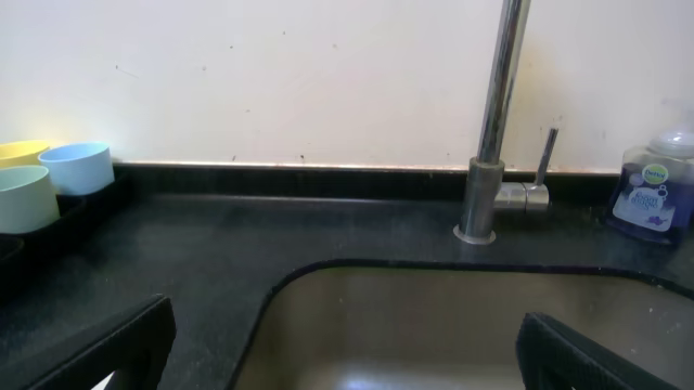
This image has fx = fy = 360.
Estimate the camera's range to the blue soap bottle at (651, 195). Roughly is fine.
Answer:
450 millimeters.
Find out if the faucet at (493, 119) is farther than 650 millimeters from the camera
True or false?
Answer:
False.
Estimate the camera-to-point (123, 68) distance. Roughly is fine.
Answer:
498 millimeters.
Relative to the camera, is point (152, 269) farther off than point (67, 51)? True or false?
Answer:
False.
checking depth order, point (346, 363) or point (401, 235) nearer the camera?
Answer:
Point (346, 363).
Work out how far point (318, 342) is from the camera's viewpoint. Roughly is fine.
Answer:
384 millimeters.
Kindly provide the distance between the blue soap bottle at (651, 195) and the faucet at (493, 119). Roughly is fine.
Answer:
246 millimeters.
